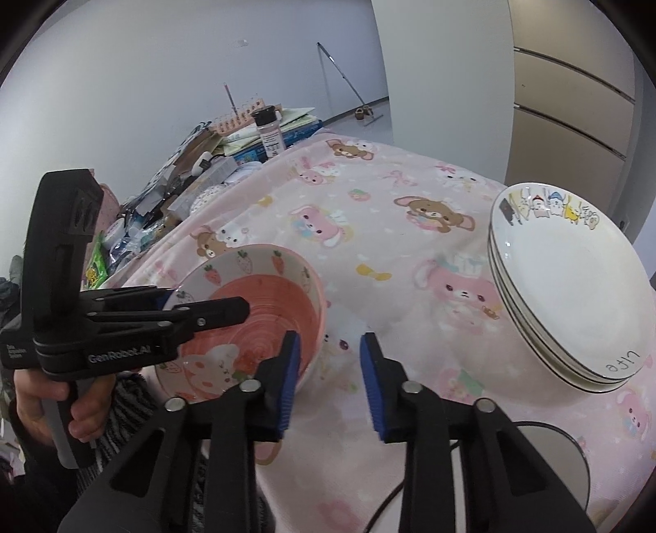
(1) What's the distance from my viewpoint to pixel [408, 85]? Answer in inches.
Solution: Close to 49.8 in.
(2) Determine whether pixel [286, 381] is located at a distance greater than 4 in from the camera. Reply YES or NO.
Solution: NO
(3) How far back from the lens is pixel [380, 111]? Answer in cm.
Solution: It's about 271.2 cm away.
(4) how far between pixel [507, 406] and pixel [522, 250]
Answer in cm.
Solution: That's roughly 13.2 cm.
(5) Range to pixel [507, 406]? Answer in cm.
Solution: Looks like 11.9 cm.
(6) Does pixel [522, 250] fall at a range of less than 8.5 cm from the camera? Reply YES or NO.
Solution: NO
